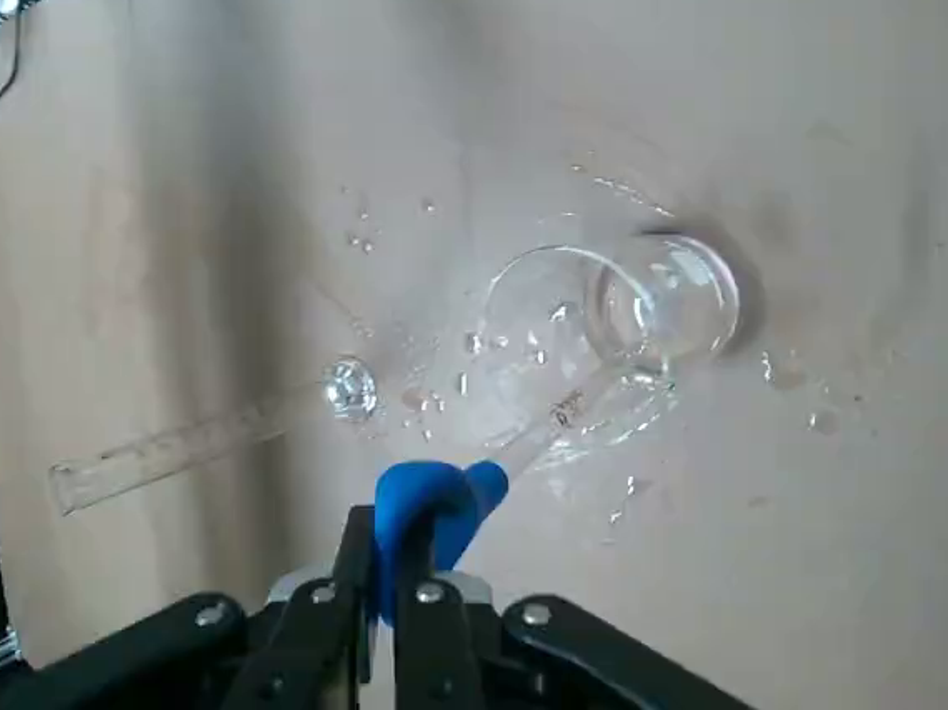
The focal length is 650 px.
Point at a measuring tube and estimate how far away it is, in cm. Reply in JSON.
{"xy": [345, 392], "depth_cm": 56.2}
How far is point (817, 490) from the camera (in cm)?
33.7
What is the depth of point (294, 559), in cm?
65.5
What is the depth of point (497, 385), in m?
0.458
